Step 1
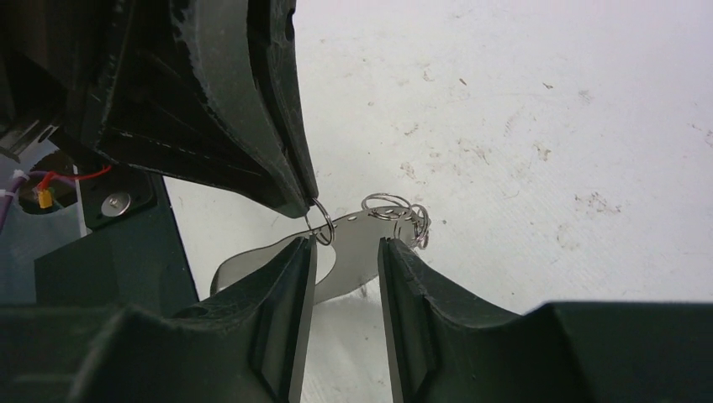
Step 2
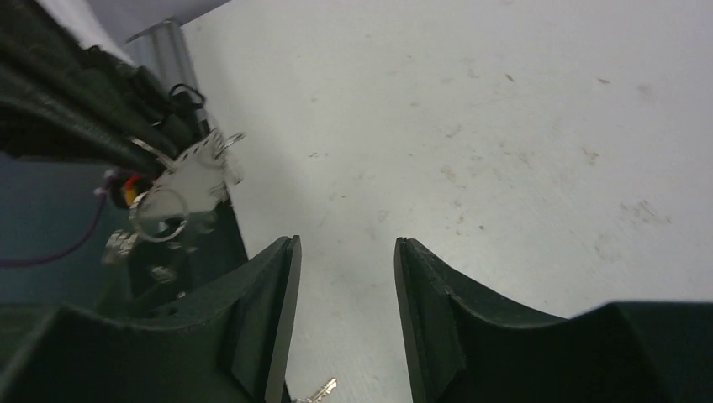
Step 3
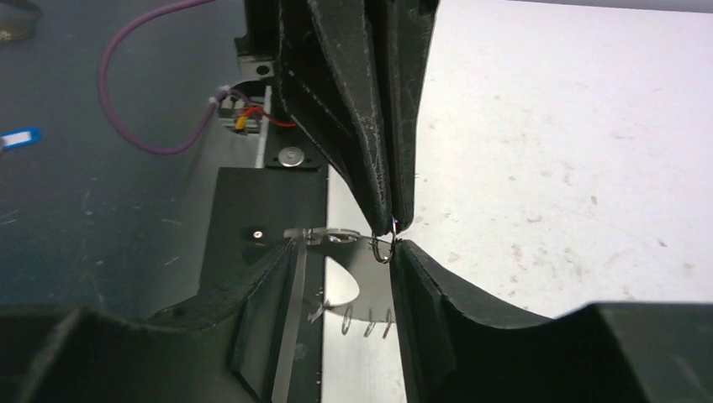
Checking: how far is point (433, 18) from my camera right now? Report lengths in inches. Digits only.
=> 4.8
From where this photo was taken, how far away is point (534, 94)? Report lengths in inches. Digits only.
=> 21.3
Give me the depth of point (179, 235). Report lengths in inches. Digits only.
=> 15.9
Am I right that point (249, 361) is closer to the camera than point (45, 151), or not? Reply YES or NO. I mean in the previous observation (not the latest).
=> YES
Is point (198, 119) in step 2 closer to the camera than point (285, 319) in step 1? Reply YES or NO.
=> NO
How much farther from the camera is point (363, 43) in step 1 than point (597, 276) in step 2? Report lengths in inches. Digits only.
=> 6.7
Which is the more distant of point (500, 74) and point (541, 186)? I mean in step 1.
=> point (500, 74)
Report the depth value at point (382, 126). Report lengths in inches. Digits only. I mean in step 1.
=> 15.6
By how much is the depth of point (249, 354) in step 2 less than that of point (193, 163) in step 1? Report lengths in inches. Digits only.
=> 2.1
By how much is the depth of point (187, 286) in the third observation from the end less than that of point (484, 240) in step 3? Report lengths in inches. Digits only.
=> 4.5
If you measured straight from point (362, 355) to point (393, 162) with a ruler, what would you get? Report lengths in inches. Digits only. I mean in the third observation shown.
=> 11.4
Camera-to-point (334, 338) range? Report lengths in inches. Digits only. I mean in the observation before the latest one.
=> 12.9
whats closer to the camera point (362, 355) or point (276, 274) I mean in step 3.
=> point (276, 274)
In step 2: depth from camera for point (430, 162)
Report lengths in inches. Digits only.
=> 15.1
